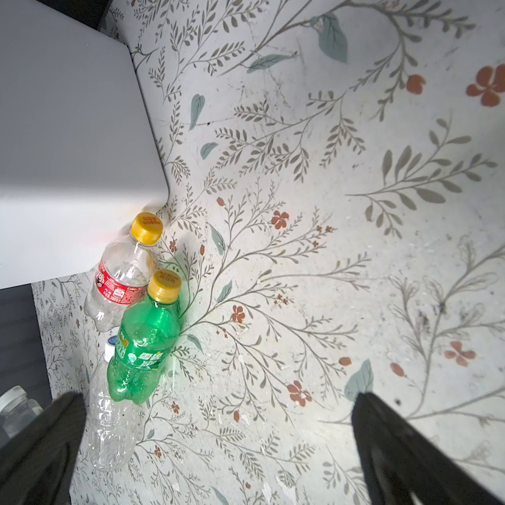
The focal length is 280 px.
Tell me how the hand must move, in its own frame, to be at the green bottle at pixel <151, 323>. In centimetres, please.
left by 6.4 cm, down by 9.9 cm and forward by 15.4 cm
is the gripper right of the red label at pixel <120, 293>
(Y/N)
Y
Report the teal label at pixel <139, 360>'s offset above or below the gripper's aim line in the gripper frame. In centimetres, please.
down by 13.4 cm
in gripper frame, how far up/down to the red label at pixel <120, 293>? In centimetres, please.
down by 9.2 cm
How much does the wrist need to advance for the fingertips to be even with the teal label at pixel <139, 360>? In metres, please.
~0.143 m
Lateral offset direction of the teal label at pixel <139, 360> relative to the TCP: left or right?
left
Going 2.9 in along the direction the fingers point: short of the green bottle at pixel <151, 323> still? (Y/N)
Y
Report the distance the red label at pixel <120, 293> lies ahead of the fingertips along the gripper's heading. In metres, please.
~0.190 m
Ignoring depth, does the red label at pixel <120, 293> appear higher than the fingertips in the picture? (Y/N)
Y
